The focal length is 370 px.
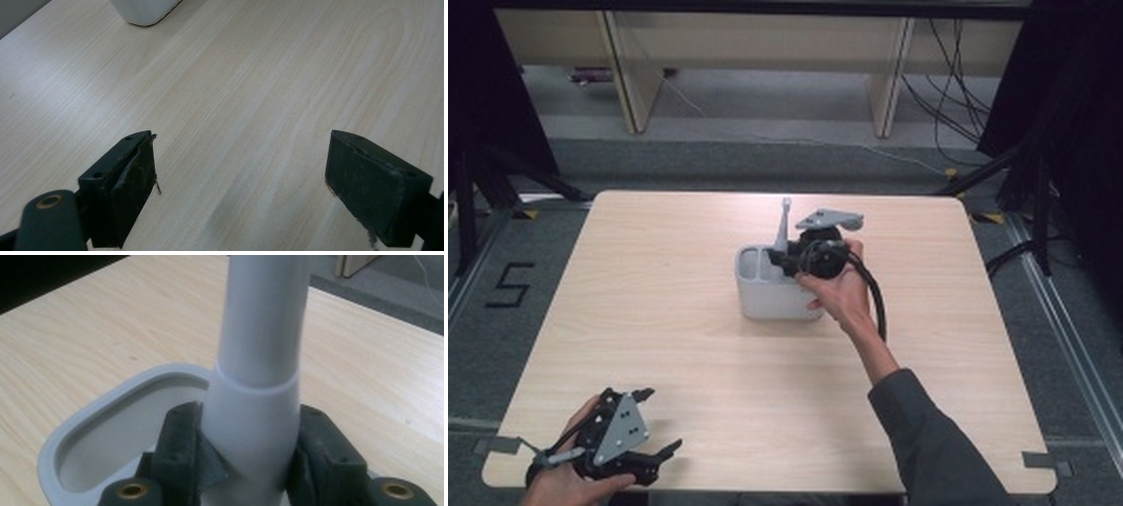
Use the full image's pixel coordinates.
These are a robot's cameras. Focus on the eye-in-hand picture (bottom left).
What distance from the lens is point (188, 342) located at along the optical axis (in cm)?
34.5

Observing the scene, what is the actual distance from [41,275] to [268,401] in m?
0.680

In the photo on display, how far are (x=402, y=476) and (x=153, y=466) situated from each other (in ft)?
0.708

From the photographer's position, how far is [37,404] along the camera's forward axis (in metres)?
0.295

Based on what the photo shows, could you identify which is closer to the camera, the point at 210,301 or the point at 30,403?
the point at 30,403

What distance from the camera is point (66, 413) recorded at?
0.287 m

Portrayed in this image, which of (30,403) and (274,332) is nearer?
(274,332)

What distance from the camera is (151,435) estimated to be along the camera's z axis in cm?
15.6

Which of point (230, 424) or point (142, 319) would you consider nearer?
point (230, 424)

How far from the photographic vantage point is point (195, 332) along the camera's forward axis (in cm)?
35.6

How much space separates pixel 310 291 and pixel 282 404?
0.344m

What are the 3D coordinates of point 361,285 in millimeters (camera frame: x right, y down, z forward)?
(614, -417, 1667)

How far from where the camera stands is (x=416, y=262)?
5.861ft

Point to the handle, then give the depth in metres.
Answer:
(255, 416), 0.082 metres

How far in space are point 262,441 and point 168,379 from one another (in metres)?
0.078

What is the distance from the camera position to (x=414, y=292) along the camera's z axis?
1607 millimetres

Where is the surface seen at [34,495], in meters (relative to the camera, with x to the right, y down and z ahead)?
(-0.126, 0.077, 0.235)

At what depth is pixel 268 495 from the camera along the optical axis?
91 millimetres
